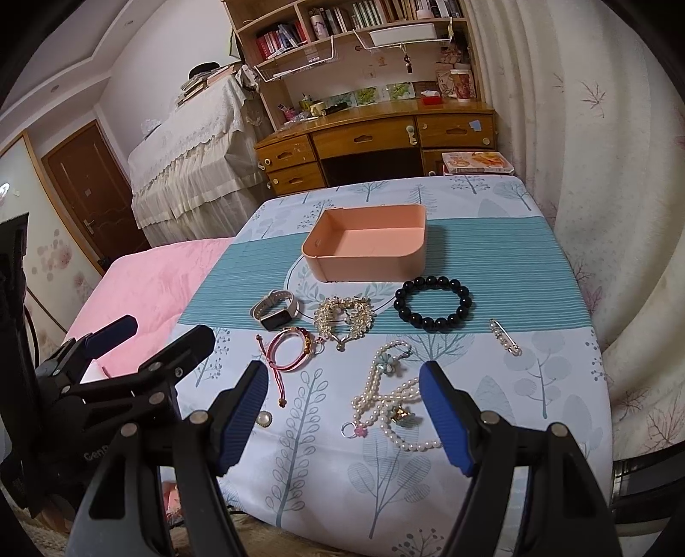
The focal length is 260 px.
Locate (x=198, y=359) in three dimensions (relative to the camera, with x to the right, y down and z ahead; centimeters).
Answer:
(-7.8, 3.5, 12.3)

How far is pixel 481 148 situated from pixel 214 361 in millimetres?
1191

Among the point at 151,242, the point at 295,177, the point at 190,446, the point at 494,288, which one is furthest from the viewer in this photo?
the point at 151,242

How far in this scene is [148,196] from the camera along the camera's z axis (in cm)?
158.2

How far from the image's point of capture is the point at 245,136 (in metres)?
1.231

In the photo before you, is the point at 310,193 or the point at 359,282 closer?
the point at 359,282

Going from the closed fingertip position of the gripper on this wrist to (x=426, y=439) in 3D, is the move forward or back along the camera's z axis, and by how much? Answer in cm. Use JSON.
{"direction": "forward", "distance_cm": 8.0}

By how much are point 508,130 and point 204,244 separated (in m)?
1.318

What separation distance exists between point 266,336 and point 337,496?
230mm

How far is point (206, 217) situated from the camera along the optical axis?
1525 millimetres

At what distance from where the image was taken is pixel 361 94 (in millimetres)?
1267

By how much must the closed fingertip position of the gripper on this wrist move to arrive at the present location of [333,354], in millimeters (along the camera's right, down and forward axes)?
(-13, 34, 174)

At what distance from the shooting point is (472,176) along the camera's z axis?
0.497 metres

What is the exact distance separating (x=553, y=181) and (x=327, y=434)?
2.386ft

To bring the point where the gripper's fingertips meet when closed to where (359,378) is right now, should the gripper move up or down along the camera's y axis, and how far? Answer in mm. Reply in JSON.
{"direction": "down", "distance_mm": 54}

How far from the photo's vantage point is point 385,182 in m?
0.567

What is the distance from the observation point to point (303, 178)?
1281mm

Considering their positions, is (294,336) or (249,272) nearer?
(294,336)

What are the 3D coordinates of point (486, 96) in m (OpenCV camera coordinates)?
(0.660, -0.914, 0.807)

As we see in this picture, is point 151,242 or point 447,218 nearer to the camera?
point 447,218

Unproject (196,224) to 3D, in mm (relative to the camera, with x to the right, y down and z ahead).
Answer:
(-1036, -493, 1585)

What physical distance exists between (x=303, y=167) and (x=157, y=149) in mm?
1315

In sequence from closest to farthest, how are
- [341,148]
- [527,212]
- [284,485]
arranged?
1. [284,485]
2. [527,212]
3. [341,148]

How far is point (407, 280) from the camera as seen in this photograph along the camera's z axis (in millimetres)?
344

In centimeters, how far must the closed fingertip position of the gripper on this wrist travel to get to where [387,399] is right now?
14.1

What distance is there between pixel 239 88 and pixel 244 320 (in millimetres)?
1452

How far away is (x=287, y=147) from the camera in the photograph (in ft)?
3.781
